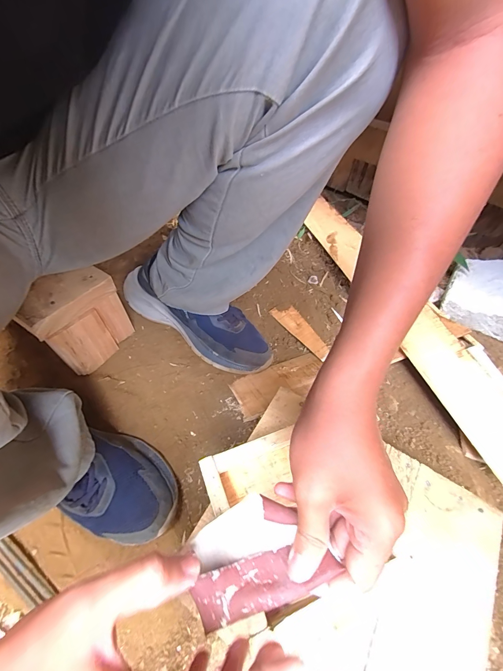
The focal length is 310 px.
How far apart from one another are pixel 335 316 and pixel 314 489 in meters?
0.454

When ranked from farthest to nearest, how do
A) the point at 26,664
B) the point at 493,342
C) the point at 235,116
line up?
the point at 493,342, the point at 235,116, the point at 26,664

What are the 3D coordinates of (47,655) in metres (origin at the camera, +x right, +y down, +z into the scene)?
(-0.093, 0.147, 0.140)

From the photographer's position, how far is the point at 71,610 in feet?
0.482

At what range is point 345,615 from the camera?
0.269 m

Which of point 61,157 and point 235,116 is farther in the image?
point 61,157

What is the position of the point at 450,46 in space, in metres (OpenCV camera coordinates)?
(0.119, -0.173, 0.183)

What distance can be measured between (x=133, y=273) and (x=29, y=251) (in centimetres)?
21.7

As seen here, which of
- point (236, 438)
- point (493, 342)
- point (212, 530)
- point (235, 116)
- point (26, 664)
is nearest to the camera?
point (26, 664)

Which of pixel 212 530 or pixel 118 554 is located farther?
pixel 118 554

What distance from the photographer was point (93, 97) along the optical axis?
24.8cm

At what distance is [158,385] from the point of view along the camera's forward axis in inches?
18.37

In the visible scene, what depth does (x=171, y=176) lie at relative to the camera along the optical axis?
0.868 ft

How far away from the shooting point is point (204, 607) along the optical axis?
204mm

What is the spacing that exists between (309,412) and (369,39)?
24.0 centimetres

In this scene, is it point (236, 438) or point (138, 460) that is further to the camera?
point (236, 438)

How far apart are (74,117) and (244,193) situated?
15.7cm

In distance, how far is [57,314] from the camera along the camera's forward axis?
386mm

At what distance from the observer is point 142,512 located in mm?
352

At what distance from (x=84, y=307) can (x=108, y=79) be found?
0.264 metres

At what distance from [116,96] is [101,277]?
0.763 ft

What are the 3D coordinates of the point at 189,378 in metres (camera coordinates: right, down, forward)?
(-0.099, 0.068, 0.488)

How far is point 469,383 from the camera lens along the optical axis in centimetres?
47.4
